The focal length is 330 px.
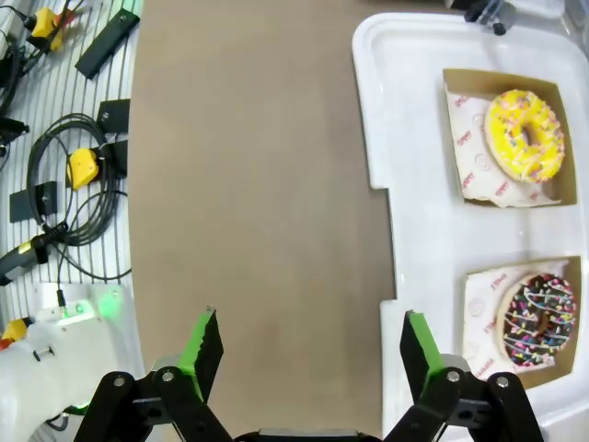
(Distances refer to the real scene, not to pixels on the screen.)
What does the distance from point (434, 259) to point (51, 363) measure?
47.2cm

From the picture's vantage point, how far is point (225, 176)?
1.051ft

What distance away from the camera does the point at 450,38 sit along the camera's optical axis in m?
0.283

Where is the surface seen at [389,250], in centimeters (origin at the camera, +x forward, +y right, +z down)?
(30.2, 8.8, 2.1)

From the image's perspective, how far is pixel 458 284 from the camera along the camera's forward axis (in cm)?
28.8

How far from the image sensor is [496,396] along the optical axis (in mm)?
77

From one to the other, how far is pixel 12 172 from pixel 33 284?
0.246 meters

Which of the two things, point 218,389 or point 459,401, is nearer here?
point 459,401

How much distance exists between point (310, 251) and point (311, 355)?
10.1 cm

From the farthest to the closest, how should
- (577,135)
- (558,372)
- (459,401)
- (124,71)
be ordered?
(124,71) → (577,135) → (558,372) → (459,401)

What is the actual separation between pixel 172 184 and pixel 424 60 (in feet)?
0.945

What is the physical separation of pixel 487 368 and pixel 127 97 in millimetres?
640

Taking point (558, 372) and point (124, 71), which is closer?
point (558, 372)

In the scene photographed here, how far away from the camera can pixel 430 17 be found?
274 mm

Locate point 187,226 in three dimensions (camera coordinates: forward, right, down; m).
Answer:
(0.323, -0.108, -0.002)

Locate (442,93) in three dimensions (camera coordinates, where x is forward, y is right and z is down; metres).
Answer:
(0.292, 0.146, -0.134)

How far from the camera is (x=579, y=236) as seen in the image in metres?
0.272

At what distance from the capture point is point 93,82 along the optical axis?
50.3 cm

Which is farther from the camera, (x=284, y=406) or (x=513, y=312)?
(x=284, y=406)

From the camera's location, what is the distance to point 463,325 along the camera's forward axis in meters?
0.281

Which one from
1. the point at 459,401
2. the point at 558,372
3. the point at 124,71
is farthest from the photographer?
the point at 124,71

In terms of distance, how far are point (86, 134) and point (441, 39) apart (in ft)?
1.819

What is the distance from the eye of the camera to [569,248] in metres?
0.273
